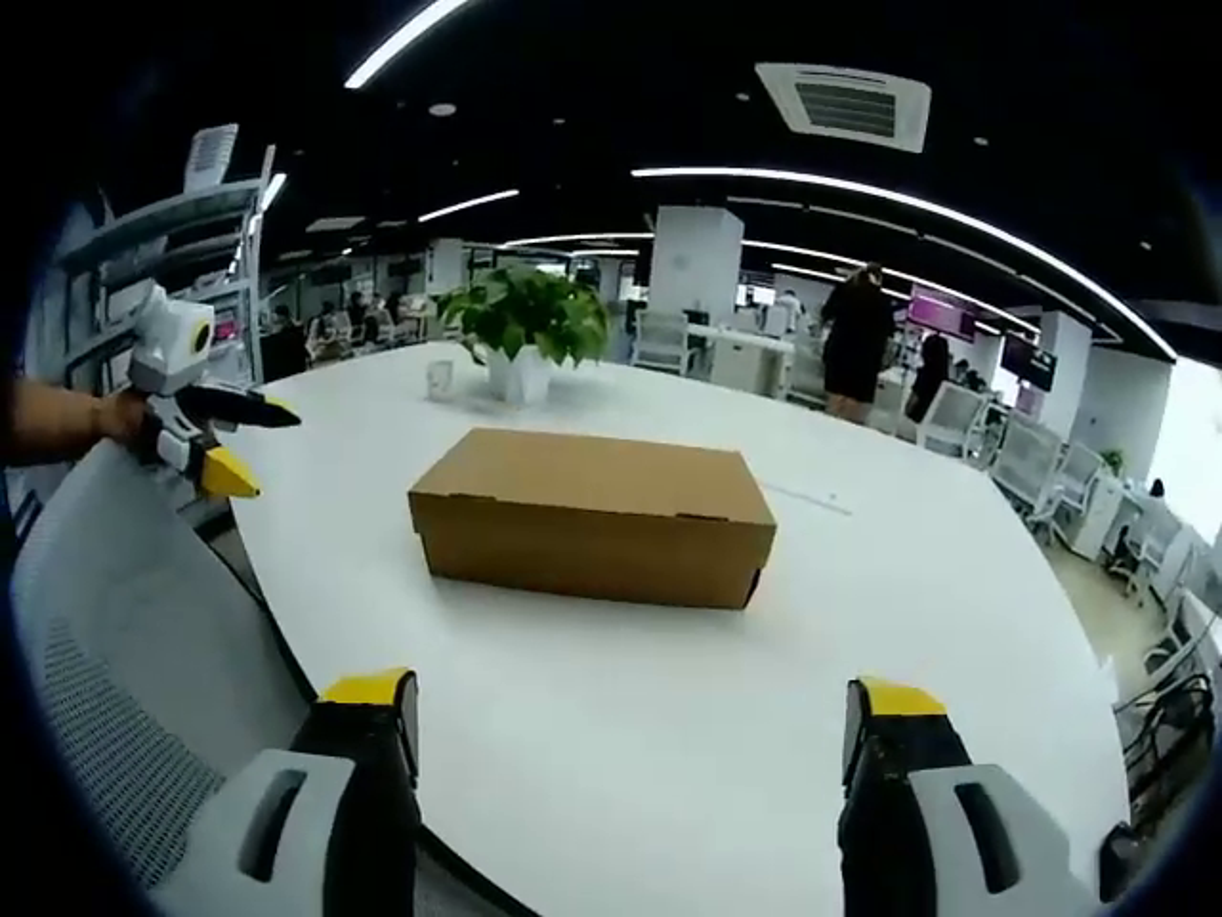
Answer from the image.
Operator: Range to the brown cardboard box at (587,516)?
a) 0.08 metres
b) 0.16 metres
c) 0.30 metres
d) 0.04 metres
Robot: c)
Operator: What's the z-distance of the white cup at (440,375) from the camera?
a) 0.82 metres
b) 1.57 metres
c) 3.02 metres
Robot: a)
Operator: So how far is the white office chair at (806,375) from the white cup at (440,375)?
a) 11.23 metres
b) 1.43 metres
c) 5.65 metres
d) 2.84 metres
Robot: d)
